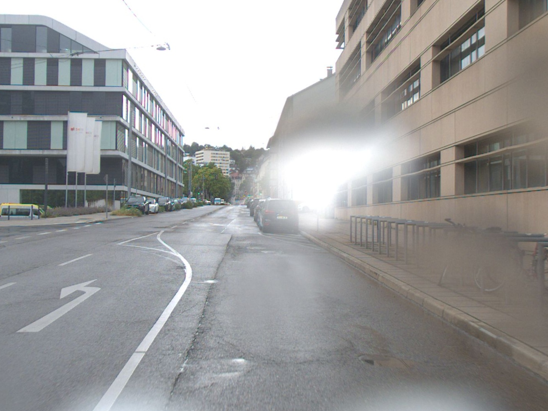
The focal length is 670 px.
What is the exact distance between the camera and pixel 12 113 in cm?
7575

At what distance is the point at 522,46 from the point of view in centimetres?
1850

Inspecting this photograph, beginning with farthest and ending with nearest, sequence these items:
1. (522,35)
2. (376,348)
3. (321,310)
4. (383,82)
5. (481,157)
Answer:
(383,82) → (481,157) → (522,35) → (321,310) → (376,348)

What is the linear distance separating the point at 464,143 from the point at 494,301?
15362 millimetres

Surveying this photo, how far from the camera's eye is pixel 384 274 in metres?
13.3

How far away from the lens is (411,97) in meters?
35.4

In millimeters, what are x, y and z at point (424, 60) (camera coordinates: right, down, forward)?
(6431, -5897, 28509)

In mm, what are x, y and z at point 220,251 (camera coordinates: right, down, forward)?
(-1594, 1284, 19685)

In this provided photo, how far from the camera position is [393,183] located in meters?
34.2

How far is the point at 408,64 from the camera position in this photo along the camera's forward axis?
3130cm

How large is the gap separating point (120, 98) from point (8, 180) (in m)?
15.6

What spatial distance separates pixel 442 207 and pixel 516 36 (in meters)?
8.33

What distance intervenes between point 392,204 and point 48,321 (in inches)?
1092

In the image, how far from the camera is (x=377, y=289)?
1193 cm

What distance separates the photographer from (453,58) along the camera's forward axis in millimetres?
26727

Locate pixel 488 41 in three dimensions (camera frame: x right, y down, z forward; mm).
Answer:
(6749, -4904, 21017)

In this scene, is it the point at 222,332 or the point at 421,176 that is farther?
the point at 421,176

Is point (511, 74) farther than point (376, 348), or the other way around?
point (511, 74)

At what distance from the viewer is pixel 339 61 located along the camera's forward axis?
54291 mm

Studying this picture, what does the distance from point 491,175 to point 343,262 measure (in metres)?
8.04

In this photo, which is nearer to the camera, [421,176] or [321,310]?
[321,310]

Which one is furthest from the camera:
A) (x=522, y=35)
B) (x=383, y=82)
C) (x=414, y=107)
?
(x=383, y=82)

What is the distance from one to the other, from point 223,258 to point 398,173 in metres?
17.9
